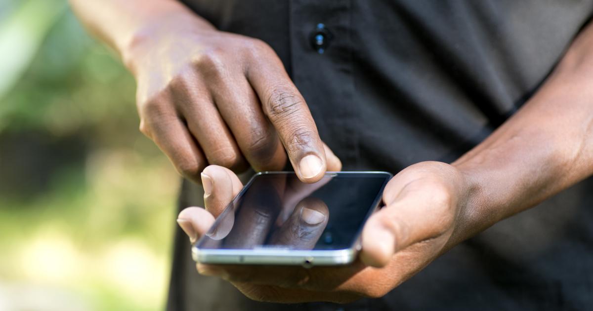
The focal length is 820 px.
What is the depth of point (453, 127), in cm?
42.5
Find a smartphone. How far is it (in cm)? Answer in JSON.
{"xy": [294, 219], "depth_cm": 36.8}
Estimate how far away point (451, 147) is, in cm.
43.0
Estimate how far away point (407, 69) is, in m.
0.425
